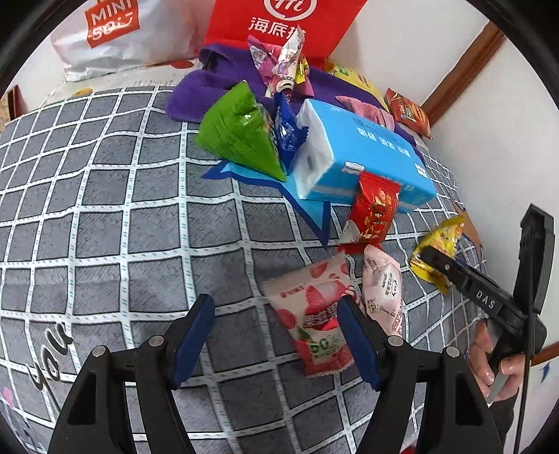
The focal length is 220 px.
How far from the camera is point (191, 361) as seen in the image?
0.239 feet

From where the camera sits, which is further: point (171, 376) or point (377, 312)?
point (377, 312)

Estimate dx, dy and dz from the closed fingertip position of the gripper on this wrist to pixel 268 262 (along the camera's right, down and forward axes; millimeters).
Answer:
(-4, -22, 11)

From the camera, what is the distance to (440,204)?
28.6cm

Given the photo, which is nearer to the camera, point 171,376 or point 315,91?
point 171,376

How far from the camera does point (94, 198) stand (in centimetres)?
11.3

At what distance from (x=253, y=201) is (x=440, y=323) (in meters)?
0.246

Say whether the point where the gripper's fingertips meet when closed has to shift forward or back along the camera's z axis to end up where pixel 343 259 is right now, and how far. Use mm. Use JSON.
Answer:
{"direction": "forward", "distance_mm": 20}

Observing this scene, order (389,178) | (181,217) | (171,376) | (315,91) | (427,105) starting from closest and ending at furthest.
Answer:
(171,376) < (181,217) < (389,178) < (315,91) < (427,105)

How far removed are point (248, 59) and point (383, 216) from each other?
326mm

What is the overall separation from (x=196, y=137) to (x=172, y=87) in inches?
4.28

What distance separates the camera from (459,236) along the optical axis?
0.172m

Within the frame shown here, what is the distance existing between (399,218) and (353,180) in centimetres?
10.8

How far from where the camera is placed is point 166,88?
178mm

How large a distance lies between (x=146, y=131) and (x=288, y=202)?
5.81 inches

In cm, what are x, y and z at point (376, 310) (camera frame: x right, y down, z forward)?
(7.2, 4.8, 13.5)

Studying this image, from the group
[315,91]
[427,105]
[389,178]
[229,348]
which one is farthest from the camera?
[427,105]

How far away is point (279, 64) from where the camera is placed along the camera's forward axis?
0.178 m

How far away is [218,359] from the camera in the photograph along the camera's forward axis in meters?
0.102

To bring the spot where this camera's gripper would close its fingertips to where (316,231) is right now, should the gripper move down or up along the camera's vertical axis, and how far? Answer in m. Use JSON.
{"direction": "up", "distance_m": 0.043}

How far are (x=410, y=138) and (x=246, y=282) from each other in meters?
0.345

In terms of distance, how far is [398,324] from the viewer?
0.134 meters

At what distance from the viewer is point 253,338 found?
4.52 inches

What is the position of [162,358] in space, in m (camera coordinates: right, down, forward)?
(-0.041, 0.042, 0.062)

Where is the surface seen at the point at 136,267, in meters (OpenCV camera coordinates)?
(-0.084, 0.015, 0.109)

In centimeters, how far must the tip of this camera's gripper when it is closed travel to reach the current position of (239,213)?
6.3

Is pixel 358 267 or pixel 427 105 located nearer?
pixel 358 267
